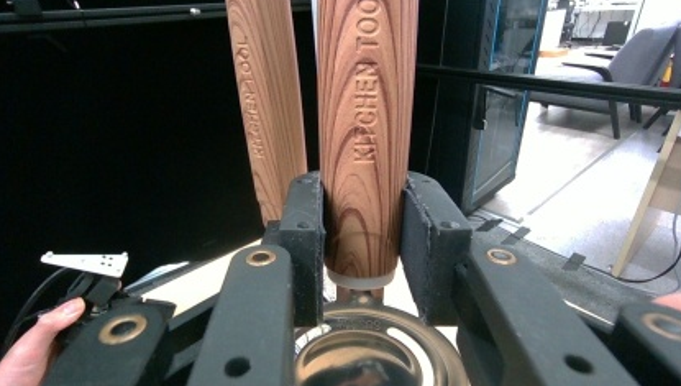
- How far back from the lens is pixel x=603, y=276? Reply in plain English.
- From the viewpoint of this photo, pixel x=603, y=276 is 139.3 centimeters away.
- Can you see whether pixel x=471, y=101 or pixel x=529, y=55 is farther from the camera? Reply in plain English.
- Between pixel x=471, y=101 and pixel x=529, y=55, the object deeper in the scene is pixel x=529, y=55.
- Not the pixel distance, the real one: how far is pixel x=471, y=101 from pixel x=40, y=179? Reply in plain English.
- The 3D distance between pixel x=471, y=101 and pixel x=40, y=179 comes to 142.6 centimeters.
- Identify whichever of pixel x=40, y=179 and pixel x=465, y=230 lies farther from the camera. Reply in plain English.
- As for pixel x=40, y=179 and pixel x=465, y=230, the farther away is pixel x=40, y=179.
- Pixel x=207, y=99 vs pixel x=342, y=115: is the first one nearer the camera?
- No.
- Estimate the real-world distance between pixel x=603, y=276 and pixel x=465, y=230. Reply in plain English.
- The real-world distance between pixel x=603, y=276 and pixel x=465, y=230 is approximately 168.9 centimeters.
